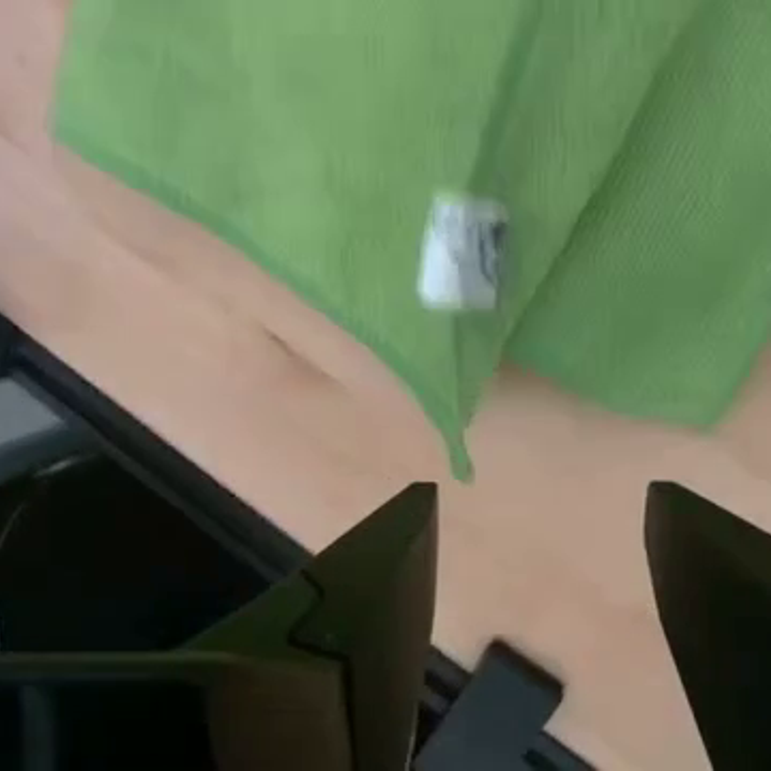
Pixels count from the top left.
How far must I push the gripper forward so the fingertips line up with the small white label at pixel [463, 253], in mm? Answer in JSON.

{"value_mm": 73}

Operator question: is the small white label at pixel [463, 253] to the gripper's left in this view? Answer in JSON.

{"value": true}

